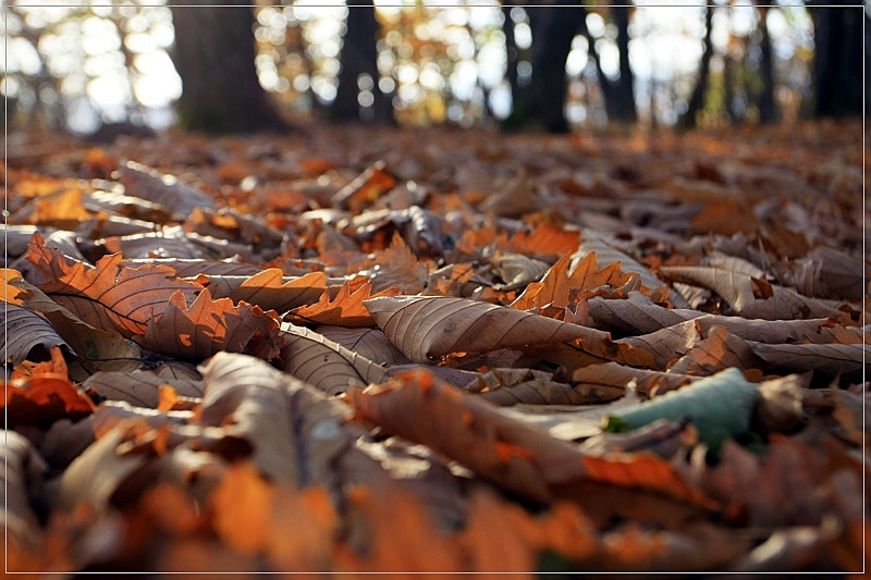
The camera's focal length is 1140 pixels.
Query: Assess if the rust-colored leaf near (108, 288) is at a larger distance from the camera than the orange leaf near (469, 433).
Result: Yes.
Query: Find the depth of the spot at (858, 285). No need to be exact. Reply in plain English.
Result: From the lens, the spot at (858, 285) is about 841 millimeters away.
Query: the depth at the pale tan leaf near (468, 326)? No need to be exact. Reply in plain English.
Result: The pale tan leaf near (468, 326) is at a depth of 622 millimeters.
